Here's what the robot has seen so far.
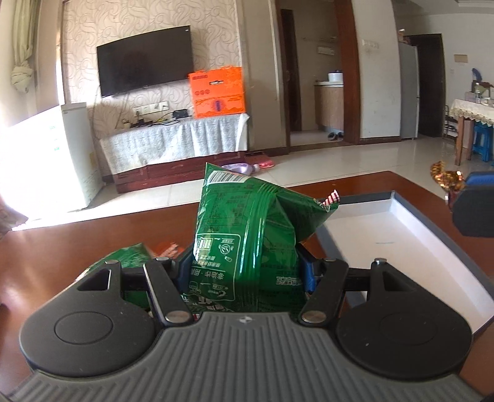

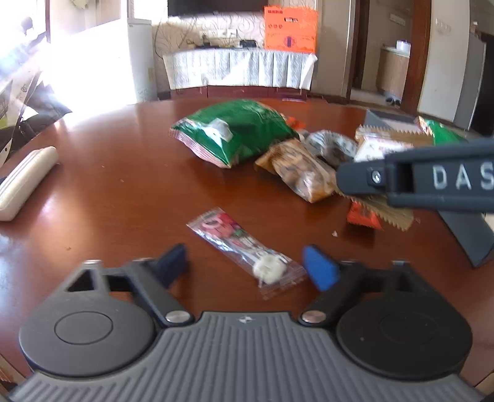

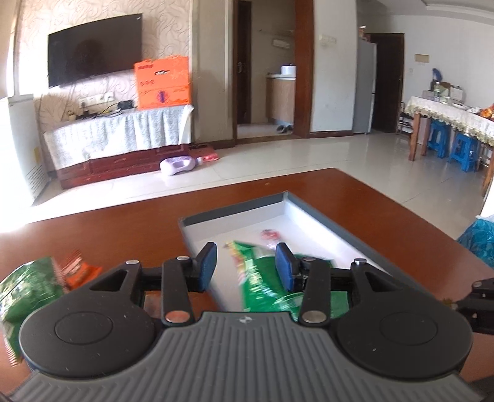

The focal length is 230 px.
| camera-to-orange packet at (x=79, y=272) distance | 0.21m |
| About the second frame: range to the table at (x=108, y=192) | 0.22m |
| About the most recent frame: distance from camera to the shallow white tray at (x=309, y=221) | 0.33m |
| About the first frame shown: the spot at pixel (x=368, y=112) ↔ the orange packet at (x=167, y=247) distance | 3.02m |
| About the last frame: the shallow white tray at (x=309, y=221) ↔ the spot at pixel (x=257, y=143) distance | 2.28m |
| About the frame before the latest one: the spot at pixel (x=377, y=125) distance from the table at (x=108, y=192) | 0.37m |
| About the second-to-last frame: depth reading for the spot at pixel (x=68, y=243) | 0.16m |
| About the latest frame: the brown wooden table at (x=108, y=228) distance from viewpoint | 0.33m |
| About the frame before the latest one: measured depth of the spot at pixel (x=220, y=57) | 1.63m |
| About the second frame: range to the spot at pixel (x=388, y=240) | 0.17m |
